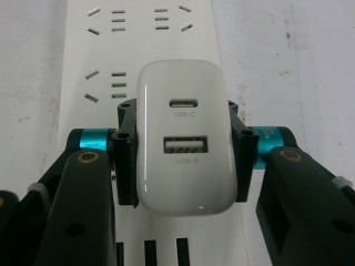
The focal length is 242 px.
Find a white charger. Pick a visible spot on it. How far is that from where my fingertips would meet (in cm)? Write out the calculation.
Where the fingertips would meet: pixel (175, 146), depth ≈ 11.2 cm
White charger: pixel (184, 138), depth ≈ 8.4 cm
Ahead = object depth - fingertip depth = 8.4 - 11.2 = -2.8 cm
Right of the fingertips ≈ 0.1 cm
Down from the fingertips ≈ -0.5 cm
Total distance = √(ahead² + right² + down²) = √((-2.8)² + 0.1² + (-0.5)²) = 2.8 cm
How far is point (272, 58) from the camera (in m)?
0.169
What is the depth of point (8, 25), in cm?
17.4
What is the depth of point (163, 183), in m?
0.079
